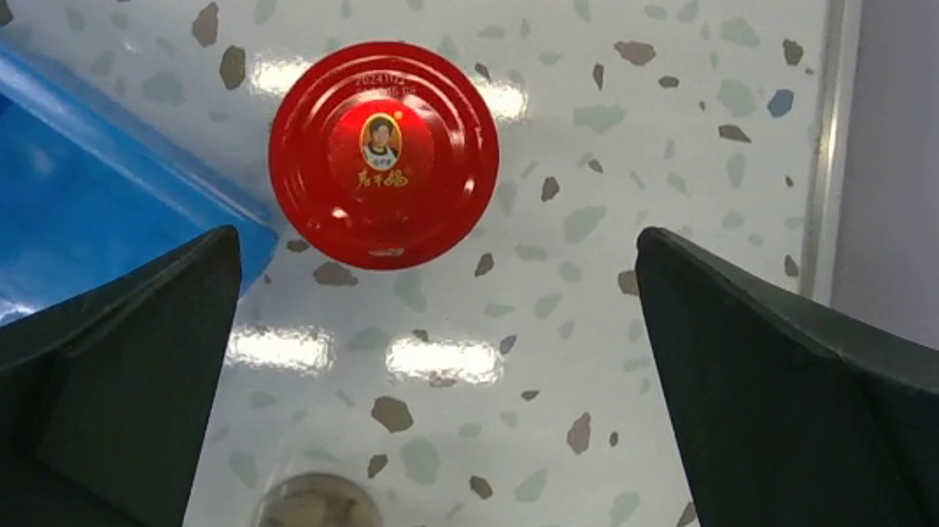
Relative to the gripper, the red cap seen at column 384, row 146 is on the left.
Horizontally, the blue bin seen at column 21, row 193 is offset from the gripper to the left.
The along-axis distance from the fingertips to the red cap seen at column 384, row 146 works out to 4.5 centimeters.
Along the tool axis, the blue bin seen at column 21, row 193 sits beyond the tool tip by 10.6 centimeters.
